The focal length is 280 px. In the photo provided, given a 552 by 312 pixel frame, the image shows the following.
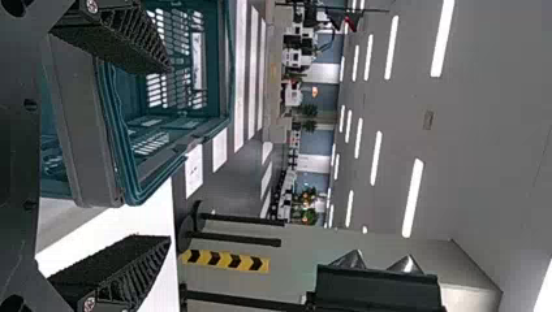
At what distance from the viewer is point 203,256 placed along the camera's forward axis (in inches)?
99.76

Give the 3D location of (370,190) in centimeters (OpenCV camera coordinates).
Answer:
(222.0, 84.4, 664.9)

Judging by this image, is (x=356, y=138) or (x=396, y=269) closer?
(x=396, y=269)

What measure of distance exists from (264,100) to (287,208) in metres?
4.61

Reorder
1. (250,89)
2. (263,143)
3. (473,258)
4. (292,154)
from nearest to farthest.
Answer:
1. (473,258)
2. (250,89)
3. (263,143)
4. (292,154)

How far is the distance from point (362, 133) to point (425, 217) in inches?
182.42

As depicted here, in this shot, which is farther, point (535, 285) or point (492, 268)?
point (492, 268)

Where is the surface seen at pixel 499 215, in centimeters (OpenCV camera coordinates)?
(187.4, 50.9, 234.8)

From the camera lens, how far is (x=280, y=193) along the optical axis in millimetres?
10396

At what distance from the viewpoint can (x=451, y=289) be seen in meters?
2.28

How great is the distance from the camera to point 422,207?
3.82m

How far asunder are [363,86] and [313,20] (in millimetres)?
2899

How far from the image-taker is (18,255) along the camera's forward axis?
0.369 ft

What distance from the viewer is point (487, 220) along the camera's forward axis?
2.49m

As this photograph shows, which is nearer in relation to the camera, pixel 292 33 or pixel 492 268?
pixel 492 268

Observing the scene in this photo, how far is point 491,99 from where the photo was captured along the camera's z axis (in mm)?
2573

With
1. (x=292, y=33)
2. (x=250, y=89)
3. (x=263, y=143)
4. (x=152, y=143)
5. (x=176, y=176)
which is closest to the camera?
(x=152, y=143)

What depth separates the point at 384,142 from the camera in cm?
590.9

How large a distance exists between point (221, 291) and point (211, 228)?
2.318 feet

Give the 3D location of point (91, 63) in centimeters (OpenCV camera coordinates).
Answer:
(-11.8, -5.9, 17.8)

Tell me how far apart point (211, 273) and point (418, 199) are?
2.98m

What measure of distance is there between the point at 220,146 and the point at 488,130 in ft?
9.19

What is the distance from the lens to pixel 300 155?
478.22 inches
